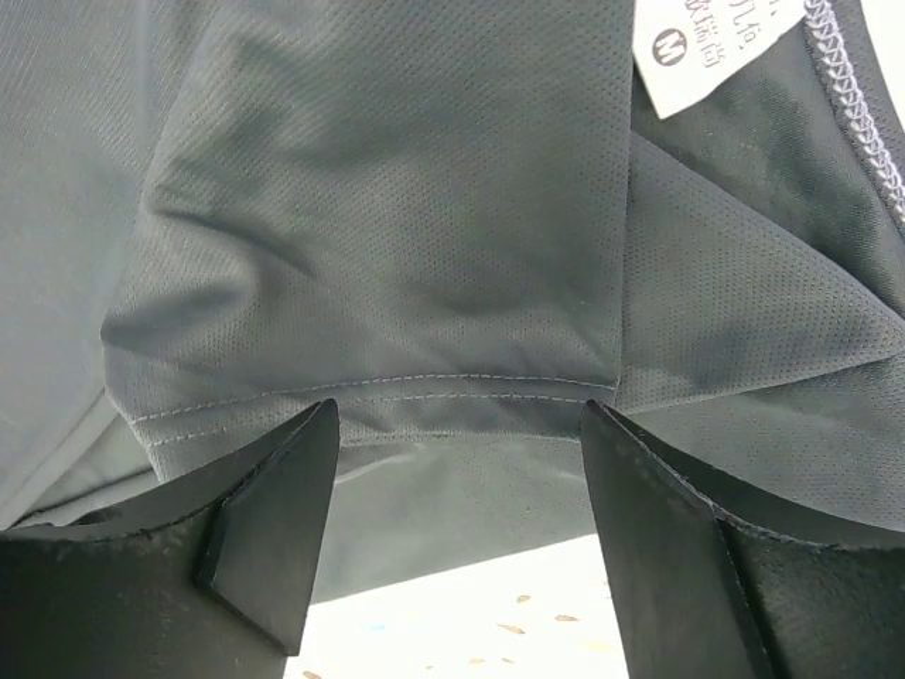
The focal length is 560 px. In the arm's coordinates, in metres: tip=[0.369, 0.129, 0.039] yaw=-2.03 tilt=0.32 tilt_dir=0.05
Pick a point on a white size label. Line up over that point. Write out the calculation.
White size label: pixel (689, 43)
Going straight down, the gripper lands at: (475, 348)
Error right in the image ~ 0.045 m
Error up in the image ~ 0.087 m
Image right, in the arm's axes = (cos(yaw), sin(yaw)) = (cos(-2.03), sin(-2.03)) = (-0.443, -0.896)
Image up, in the arm's axes = (-sin(yaw), cos(yaw)) = (0.896, -0.443)
Move = error right * image right + error up * image up = 0.045 * (-0.443, -0.896) + 0.087 * (0.896, -0.443) = (0.058, -0.079) m
Target = tip + move = (0.369, 0.129) + (0.058, -0.079) = (0.427, 0.050) m
Distance to move = sqrt(0.058**2 + (-0.079)**2) = 0.098 m
Lined up before moving (within 0.02 m)? 0.098 >= 0.02, so no
